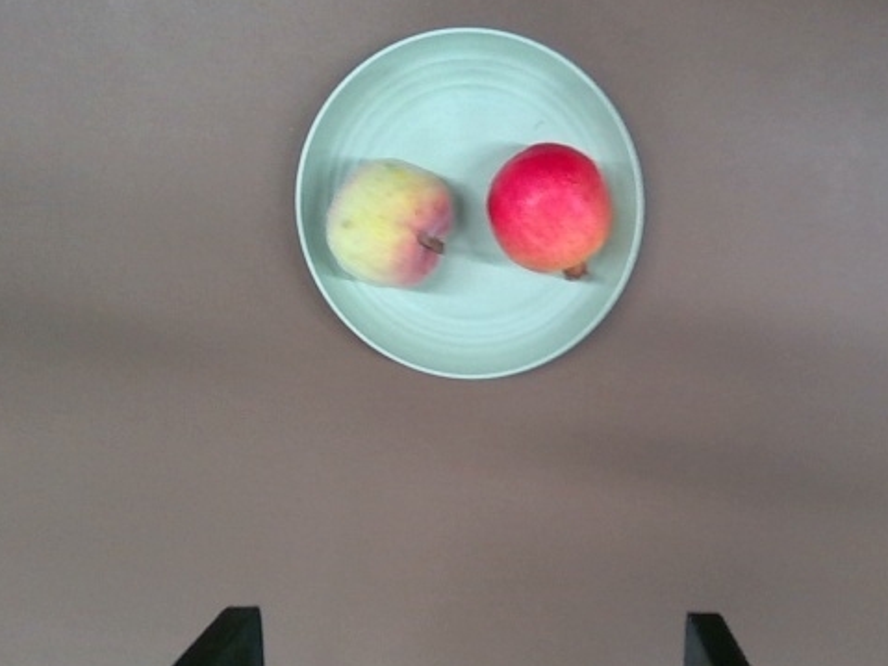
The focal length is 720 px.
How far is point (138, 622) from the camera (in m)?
0.57
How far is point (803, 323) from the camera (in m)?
0.53
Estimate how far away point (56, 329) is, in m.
0.50
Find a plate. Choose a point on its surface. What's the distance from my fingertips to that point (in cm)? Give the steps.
Where the fingertips would meet: at (480, 627), depth ≈ 16.4 cm
Plate: at (451, 102), depth ≈ 47.2 cm
Forward = object depth - fingertip depth = 47.2 - 16.4 = 30.8 cm
Right of the fingertips ≈ -3.9 cm
Down from the fingertips ≈ -23.3 cm
Total distance = √(forward² + right² + down²) = √(30.8² + (-3.9)² + (-23.3)²) = 38.8 cm
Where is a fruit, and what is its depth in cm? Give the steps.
Pixel: (388, 219)
Edge pixels: (367, 280), (409, 163)
Span in the image = √((409 - 367)² + (280 - 163)²) = 124 px
Real span ≈ 7.8 cm
Distance = focal length · real span / span in the image = 720 · 7.8 / 124 = 45.3 cm
